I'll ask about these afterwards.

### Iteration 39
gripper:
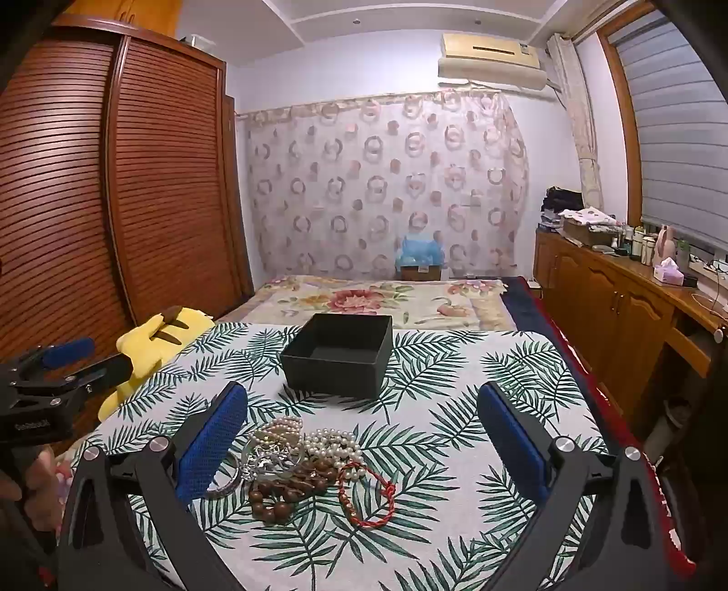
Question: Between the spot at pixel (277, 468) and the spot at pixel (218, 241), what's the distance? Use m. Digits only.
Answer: 1.32

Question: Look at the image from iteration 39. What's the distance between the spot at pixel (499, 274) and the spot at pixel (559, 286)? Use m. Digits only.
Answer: 0.57


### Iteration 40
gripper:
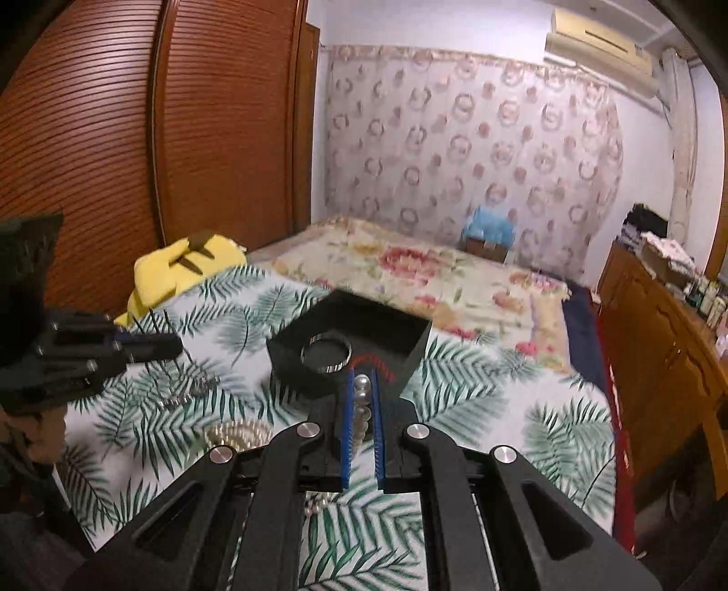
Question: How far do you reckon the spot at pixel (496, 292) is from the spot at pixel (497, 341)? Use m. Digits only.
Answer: 0.34

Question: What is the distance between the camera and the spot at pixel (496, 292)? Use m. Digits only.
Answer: 1.06

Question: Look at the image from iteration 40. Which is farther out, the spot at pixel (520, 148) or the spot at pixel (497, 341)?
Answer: spot at pixel (520, 148)

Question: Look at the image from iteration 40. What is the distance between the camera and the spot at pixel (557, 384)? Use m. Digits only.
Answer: 0.29


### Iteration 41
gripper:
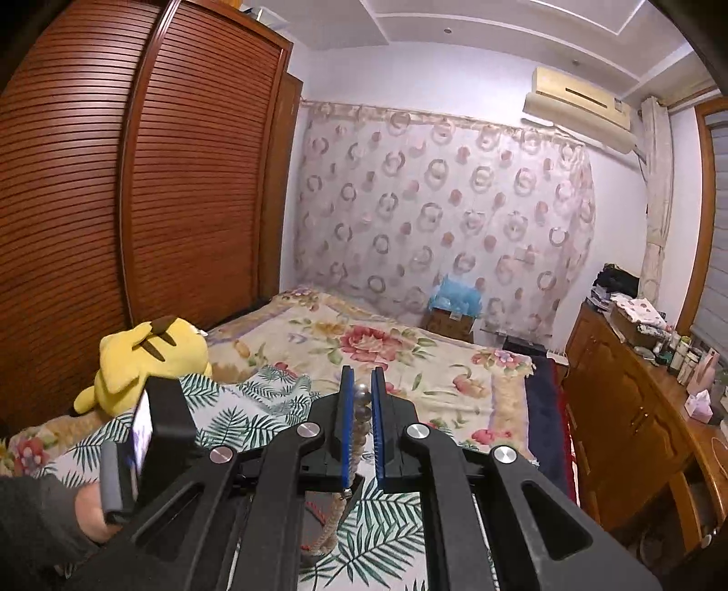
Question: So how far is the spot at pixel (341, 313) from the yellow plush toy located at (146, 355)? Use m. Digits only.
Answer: 0.99

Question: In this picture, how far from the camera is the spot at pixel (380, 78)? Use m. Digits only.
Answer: 1.65

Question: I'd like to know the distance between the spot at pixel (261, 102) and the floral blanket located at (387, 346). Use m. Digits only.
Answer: 1.29


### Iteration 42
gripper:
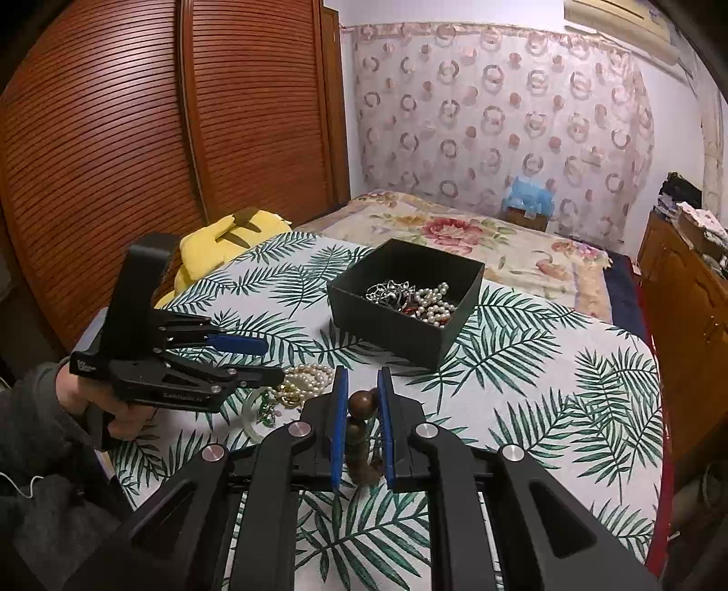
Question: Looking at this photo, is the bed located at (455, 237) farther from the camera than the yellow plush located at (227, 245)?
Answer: Yes.

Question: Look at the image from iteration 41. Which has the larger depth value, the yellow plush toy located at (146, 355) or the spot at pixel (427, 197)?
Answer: spot at pixel (427, 197)


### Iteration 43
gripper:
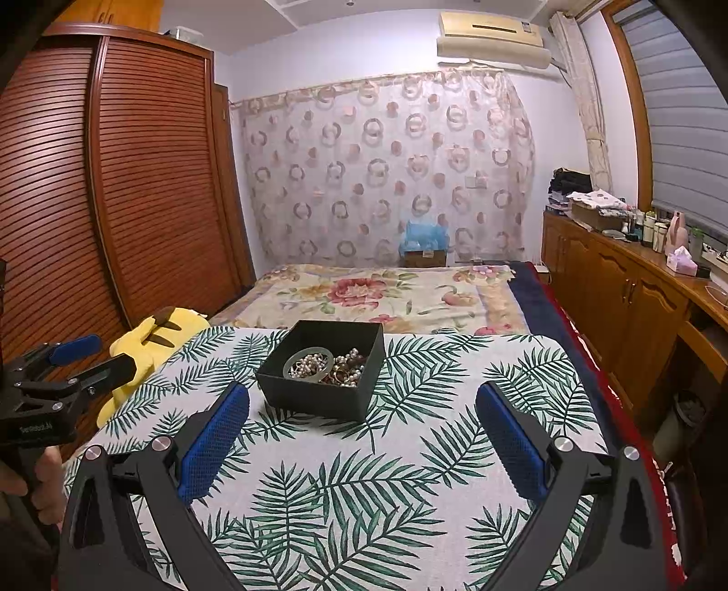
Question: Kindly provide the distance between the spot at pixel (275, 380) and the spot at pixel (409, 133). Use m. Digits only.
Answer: 2.06

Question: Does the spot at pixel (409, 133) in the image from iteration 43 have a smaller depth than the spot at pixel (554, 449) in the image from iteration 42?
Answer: No.

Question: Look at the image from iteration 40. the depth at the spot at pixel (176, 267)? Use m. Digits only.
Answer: 0.63

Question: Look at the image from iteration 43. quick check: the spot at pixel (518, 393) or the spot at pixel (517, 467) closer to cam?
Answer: spot at pixel (517, 467)

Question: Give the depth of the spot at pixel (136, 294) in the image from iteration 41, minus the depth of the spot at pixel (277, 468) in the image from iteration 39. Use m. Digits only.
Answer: 0.49

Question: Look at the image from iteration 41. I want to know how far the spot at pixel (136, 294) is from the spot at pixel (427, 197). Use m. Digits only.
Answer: 1.84

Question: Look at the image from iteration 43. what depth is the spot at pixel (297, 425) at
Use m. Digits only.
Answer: 0.30

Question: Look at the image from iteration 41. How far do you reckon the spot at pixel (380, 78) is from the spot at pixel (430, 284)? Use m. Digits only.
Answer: 1.71

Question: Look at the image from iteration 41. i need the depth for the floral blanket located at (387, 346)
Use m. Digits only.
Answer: 1.24

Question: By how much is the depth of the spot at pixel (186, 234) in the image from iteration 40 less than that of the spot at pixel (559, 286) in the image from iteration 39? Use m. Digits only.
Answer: 0.75

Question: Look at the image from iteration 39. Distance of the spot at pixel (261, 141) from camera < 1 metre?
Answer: No.

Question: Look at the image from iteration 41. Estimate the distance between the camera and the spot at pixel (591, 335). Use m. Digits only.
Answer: 1.42

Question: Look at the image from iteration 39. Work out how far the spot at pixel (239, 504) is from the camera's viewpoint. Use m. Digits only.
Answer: 0.20

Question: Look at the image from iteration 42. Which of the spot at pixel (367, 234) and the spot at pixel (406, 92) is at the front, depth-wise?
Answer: spot at pixel (367, 234)

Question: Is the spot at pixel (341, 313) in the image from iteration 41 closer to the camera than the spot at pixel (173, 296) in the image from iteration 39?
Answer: No.

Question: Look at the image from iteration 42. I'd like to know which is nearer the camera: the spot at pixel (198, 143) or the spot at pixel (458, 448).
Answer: spot at pixel (458, 448)

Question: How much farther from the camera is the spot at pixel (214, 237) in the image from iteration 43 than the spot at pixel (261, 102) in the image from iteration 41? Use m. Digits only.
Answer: 0.25

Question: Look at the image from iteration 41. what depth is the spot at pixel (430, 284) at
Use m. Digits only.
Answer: 2.07

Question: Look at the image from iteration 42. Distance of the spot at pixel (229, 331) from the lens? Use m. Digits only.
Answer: 0.32

